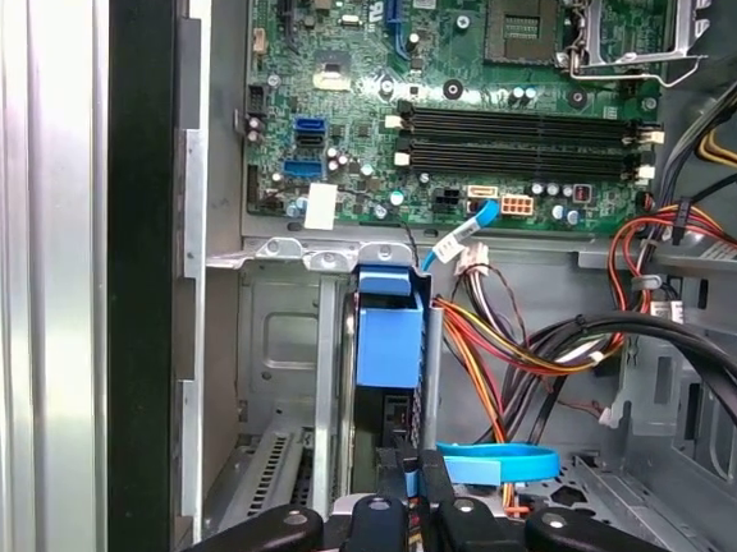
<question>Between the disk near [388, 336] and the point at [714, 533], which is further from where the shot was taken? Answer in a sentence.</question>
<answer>That would be the point at [714, 533].</answer>
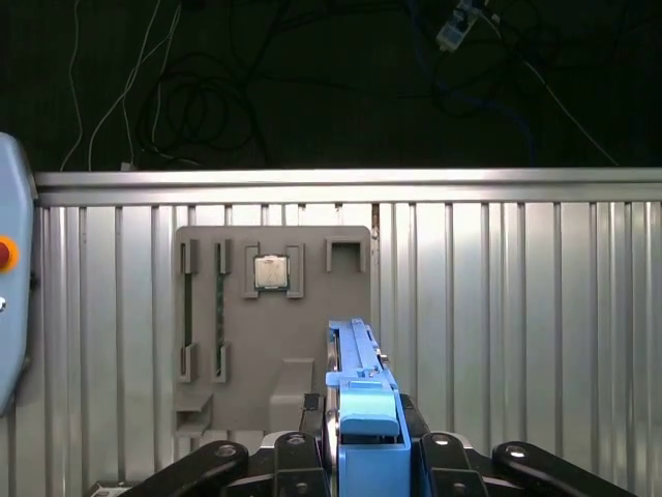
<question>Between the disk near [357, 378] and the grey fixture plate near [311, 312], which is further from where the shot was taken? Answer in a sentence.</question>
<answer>That would be the grey fixture plate.</answer>
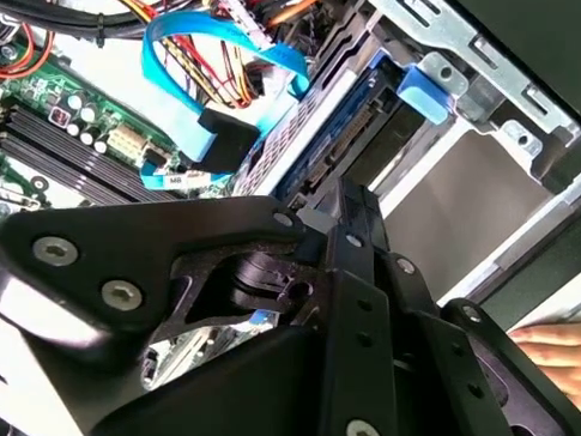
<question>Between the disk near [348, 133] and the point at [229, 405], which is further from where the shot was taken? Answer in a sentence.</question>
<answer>That would be the disk near [348, 133].</answer>
